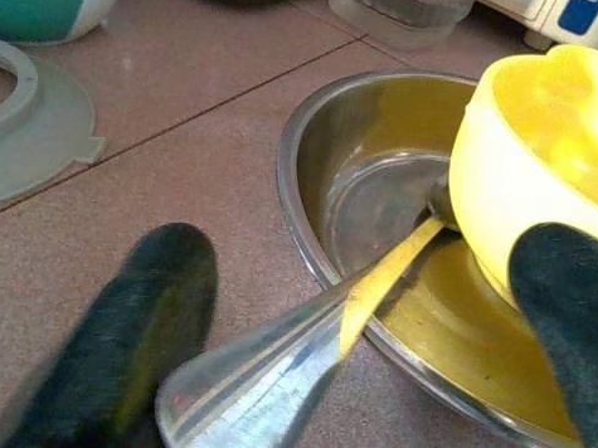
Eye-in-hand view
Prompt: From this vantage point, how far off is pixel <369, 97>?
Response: Estimated at 7.5 in.

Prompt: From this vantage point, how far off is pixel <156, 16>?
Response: Estimated at 10.0 in.

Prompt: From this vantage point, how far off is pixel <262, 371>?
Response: Estimated at 2.6 in.

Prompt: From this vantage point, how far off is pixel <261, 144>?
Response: Estimated at 8.0 in.

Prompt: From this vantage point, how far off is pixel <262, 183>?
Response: Estimated at 7.4 in.

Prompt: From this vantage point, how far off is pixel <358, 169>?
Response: Estimated at 7.6 in.

